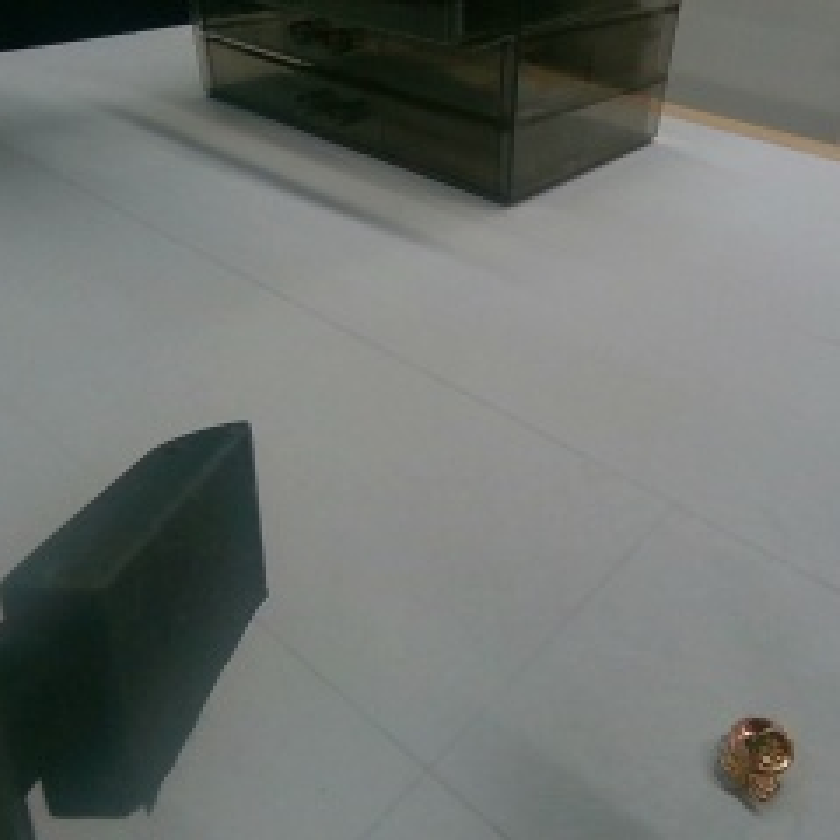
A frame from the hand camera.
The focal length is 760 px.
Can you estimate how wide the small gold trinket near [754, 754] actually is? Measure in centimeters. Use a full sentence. From the image, the width of the small gold trinket near [754, 754] is estimated at 1.3 cm.
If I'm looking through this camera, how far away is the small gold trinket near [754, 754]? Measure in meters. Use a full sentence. The camera is separated from the small gold trinket near [754, 754] by 0.136 m.
